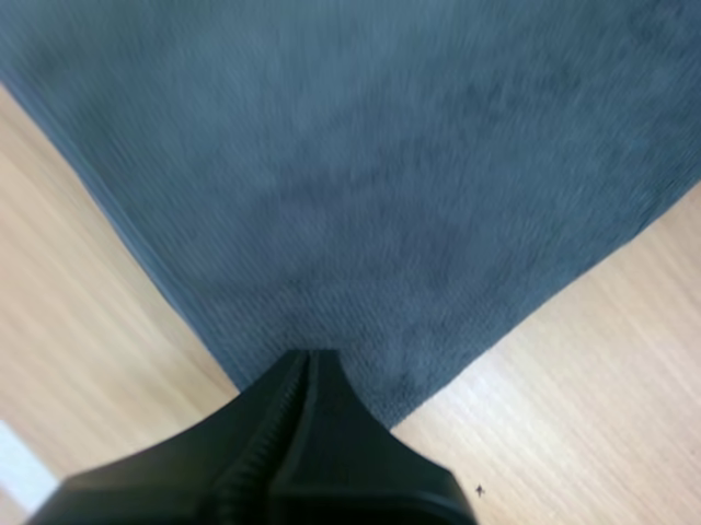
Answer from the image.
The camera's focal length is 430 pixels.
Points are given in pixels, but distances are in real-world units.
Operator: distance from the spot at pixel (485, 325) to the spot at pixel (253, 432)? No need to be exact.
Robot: 0.11 m.
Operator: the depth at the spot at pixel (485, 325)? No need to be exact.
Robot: 0.16 m.
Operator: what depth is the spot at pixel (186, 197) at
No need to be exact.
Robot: 0.14 m.
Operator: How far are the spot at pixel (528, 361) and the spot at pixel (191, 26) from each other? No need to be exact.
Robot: 0.17 m.
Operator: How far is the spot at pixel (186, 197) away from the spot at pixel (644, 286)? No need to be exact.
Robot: 0.18 m.
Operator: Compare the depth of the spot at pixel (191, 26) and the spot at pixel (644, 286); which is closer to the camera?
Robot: The spot at pixel (191, 26).
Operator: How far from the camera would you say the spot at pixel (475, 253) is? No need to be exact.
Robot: 0.16 m.
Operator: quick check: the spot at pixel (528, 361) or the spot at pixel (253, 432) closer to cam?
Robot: The spot at pixel (253, 432).
